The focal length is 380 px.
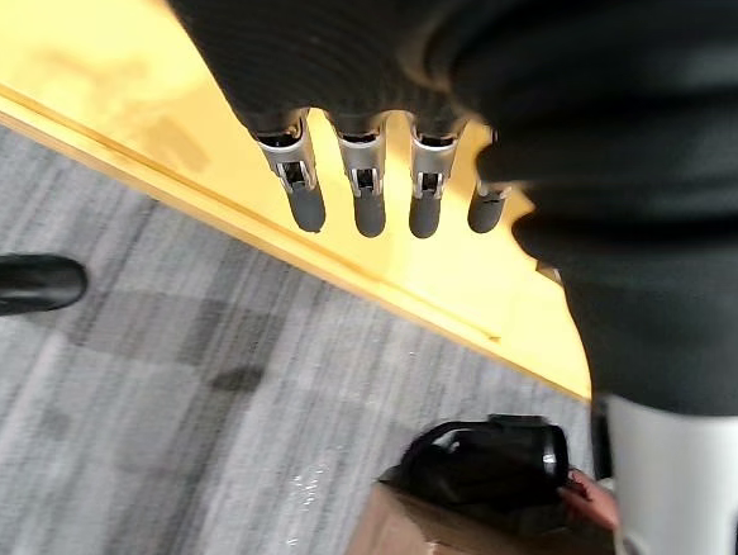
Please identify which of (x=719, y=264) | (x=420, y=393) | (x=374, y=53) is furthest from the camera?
(x=420, y=393)

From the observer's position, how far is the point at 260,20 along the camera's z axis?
2.68 inches

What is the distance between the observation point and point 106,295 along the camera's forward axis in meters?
0.53

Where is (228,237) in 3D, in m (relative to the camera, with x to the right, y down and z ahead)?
(-0.203, -0.057, 0.576)

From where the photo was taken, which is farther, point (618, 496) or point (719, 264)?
point (618, 496)

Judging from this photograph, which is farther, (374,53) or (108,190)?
(108,190)

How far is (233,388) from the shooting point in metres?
0.56

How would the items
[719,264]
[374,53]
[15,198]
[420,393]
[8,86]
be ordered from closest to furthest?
[719,264] < [374,53] < [8,86] < [15,198] < [420,393]

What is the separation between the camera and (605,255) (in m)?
0.05

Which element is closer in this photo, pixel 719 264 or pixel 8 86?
pixel 719 264

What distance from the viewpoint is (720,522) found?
0.185 feet

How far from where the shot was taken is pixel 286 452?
56.7 centimetres

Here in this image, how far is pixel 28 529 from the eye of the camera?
0.47 metres

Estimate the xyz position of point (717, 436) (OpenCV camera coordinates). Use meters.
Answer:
(0.053, 0.024, 0.054)

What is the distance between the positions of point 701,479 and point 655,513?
11 mm

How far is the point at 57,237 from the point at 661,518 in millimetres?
644

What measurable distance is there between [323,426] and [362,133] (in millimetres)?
543

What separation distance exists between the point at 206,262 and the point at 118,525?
355 mm

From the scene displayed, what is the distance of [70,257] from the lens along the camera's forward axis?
519 millimetres

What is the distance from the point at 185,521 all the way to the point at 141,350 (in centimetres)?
23.7

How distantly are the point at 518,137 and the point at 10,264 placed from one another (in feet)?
2.07

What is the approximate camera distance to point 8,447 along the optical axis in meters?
0.48

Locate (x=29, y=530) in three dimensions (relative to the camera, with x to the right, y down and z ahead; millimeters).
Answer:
(-411, 307, 472)
